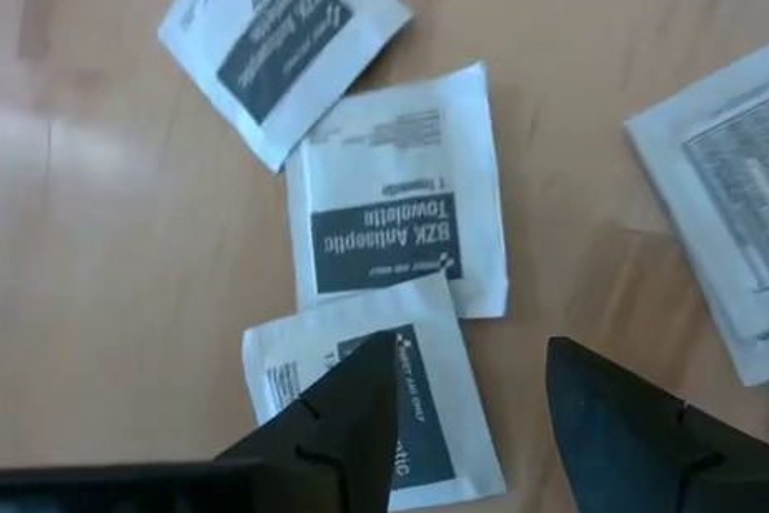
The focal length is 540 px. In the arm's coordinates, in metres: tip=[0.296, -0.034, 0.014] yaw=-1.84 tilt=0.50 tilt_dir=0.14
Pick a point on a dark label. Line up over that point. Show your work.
Dark label: at (418, 417)
Where the gripper would land: (486, 354)
Gap right in the picture: about -0.016 m
Gap up in the picture: about -0.015 m
Picture right, in the arm's axes = (cos(yaw), sin(yaw)) = (cos(-1.84), sin(-1.84)) = (-0.266, -0.964)
Picture up, in the arm's axes = (-sin(yaw), cos(yaw)) = (0.964, -0.266)
Move = gap right * picture right + gap up * picture up = -0.016 * (-0.266, -0.964) + (-0.015) * (0.964, -0.266) = (-0.010, 0.019) m
New position = tip + move = (0.296, -0.034) + (-0.010, 0.019) = (0.286, -0.015) m
Distance to move = sqrt((-0.010)^2 + 0.019^2) = 0.021 m
Already lined up (within 0.02 m)? 0.021 >= 0.02, so no
